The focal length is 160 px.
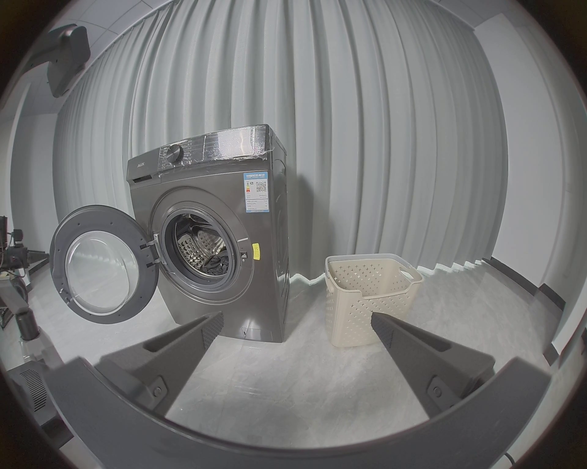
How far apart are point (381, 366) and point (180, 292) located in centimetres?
90.1

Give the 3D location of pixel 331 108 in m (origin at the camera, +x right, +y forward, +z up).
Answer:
(0.225, 0.777, 0.746)

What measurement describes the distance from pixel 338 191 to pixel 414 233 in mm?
659

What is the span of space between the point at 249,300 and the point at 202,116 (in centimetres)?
113.2

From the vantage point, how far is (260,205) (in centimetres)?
42.6

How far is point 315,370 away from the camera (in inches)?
19.99

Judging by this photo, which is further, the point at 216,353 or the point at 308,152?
the point at 308,152

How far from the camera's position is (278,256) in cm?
53.3

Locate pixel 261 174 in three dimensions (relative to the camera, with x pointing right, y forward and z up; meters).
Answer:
(-0.084, 0.399, 0.157)

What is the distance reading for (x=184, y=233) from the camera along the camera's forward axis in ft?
2.475

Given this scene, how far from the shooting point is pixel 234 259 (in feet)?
1.622

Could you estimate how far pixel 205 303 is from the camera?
0.572m

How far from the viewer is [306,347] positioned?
2.014 ft

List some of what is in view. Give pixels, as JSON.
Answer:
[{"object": "basket", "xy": [370, 295]}]

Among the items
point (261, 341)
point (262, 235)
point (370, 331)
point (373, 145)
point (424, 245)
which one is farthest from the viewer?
point (424, 245)

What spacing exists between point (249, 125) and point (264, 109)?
2.074ft

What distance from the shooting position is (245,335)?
61.8 cm

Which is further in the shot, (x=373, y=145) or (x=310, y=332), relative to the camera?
(x=373, y=145)
